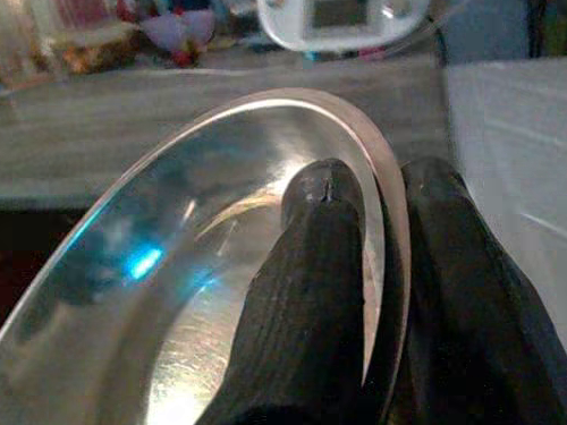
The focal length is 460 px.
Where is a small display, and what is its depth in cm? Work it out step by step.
Pixel: (345, 11)
Edge pixels: (312, 14), (368, 10)
Size in pixels = √((368 - 312)² + (14 - 10)²) = 56 px
Physical size ≈ 8.5 cm
Depth = focal length × physical size / size in pixels = 460 × 8.5 / 56 = 69.8 cm
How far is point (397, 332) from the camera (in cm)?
7.0
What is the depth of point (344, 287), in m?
0.063
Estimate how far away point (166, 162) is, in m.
0.175
